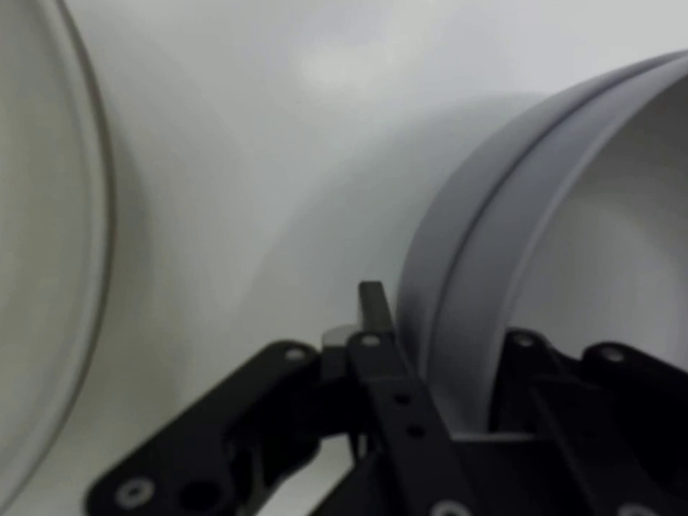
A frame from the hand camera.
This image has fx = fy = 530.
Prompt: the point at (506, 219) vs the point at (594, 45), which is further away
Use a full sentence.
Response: In this photo, of the point at (506, 219) and the point at (594, 45), the more distant one is the point at (594, 45).

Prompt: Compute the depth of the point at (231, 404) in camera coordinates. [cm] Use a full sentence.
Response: The picture puts the point at (231, 404) at a depth of 10.1 centimeters.

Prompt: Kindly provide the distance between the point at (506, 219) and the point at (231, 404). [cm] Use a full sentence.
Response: The Euclidean distance from the point at (506, 219) to the point at (231, 404) measures 7.4 centimeters.

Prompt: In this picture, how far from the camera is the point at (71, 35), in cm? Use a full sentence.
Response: Measured from the camera, the point at (71, 35) is 10.7 centimeters away.

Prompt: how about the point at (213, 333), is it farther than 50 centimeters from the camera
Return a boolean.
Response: false

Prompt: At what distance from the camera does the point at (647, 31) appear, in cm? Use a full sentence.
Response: The z-distance from the camera to the point at (647, 31) is 21.0 centimeters.

